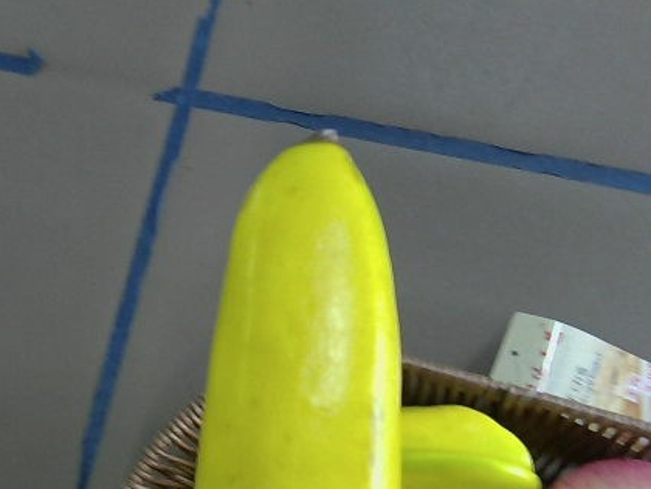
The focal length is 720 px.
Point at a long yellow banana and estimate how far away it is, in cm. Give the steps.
Pixel: (298, 471)
Edge pixels: (202, 431), (397, 433)
Apparent size = √((397 - 202)² + (433 - 431)²) = 195 px
Actual size ≈ 4.0 cm
Depth = focal length · actual size / apparent size = 720 · 4.0 / 195 = 14.8 cm
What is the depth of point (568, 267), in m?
0.35
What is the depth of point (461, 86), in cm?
36.6
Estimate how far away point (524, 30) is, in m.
0.36
